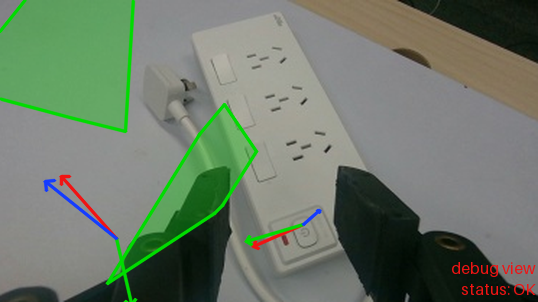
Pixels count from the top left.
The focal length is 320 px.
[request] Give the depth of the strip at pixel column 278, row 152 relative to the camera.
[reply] about 22.7 centimetres
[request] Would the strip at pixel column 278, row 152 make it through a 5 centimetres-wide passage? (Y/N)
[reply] N
